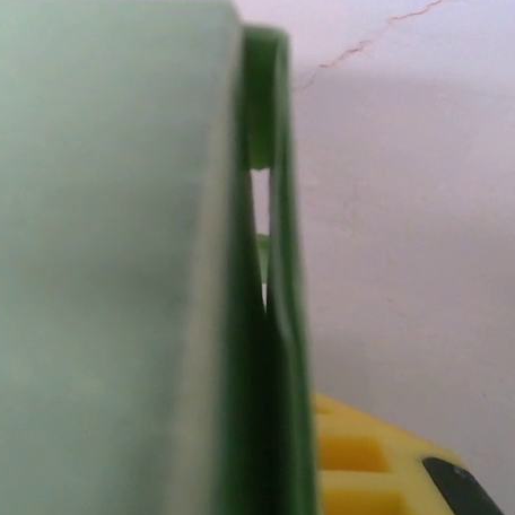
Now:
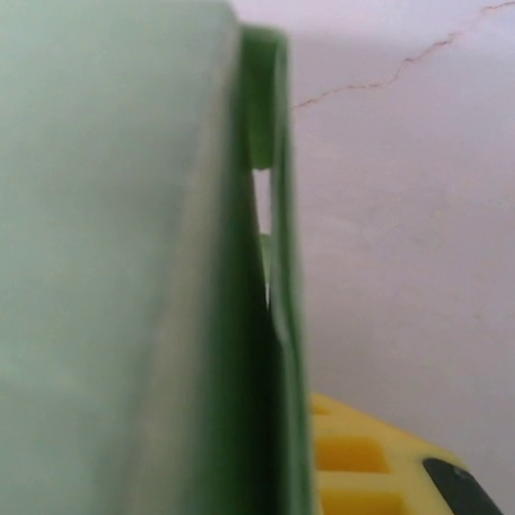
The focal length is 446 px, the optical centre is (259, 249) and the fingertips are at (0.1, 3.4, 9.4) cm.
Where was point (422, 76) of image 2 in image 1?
[336, 80]
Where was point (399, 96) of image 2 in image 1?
[314, 99]
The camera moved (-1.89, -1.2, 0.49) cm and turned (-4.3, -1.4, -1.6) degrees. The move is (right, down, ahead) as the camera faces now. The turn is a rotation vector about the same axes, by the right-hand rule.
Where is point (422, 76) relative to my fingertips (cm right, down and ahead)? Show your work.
Same point in image 1: (336, 80)
Lens distortion: small
Corrected for the turn = (336, 80) rotated by (4.3, 1.4, 1.6) degrees = (355, 42)
Parallax in x = 355 − 422 = -67 px
Pixels from centre = 355 − 259 = 96 px
Depth = (focal length × move right − pixels from centre × move ahead) / parallax = (446 × (-1.89) − 96 × 0.49) / (-67) = (-842.94 − 47.04) / (-67) = -889.98 / (-67) = 13.3 cm
Right of the camera = (x − centre x) × depth / focal length = (422 − 259) × 13.3 / 446 = 4.9 cm
Down from the camera = (y − centre y) × depth / focal length = (76 − 249) × 13.3 / 446 = -5.2 cm
From the fingertips = (right, down, depth) − fingertips = (4.9, -5.2, 13.3) − (0.1, 3.4, 9.4) = (4.8, -8.6, 3.9) cm
Between the fingers? no
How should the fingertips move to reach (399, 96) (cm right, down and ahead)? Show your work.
Same point in image 1: (314, 99)
Lens distortion: small
Corrected for the turn = (314, 99) rotated by (4.3, 1.4, 1.6) degrees = (332, 62)
Parallax in x = 332 − 399 = -67 px
Pixels from centre = 332 − 259 = 73 px
Depth = (focal length × move right − pixels from centre × move ahead) / parallax = (446 × (-1.89) − 73 × 0.49) / (-67) = (-842.94 − 35.77) / (-67) = -878.71 / (-67) = 13.1 cm
Right of the camera = (x − centre x) × depth / focal length = (399 − 259) × 13.1 / 446 = 4.1 cm
Down from the camera = (y − centre y) × depth / focal length = (96 − 249) × 13.1 / 446 = -4.5 cm
From the fingertips = (right, down, depth) − fingertips = (4.1, -4.5, 13.1) − (0.1, 3.4, 9.4) = (4.0, -7.9, 3.7) cm
Between the fingers? no
